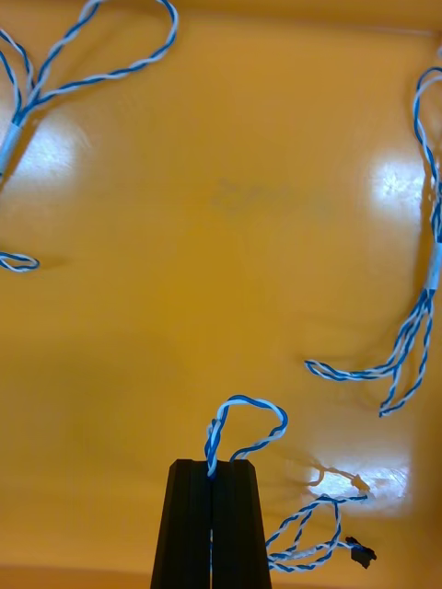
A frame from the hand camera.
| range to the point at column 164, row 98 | 5.5 inches |
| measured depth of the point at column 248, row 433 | 6.8 inches |
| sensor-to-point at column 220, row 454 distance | 6.9 inches |
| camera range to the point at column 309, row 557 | 7.6 inches |
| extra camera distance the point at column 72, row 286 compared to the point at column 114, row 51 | 0.8 inches |
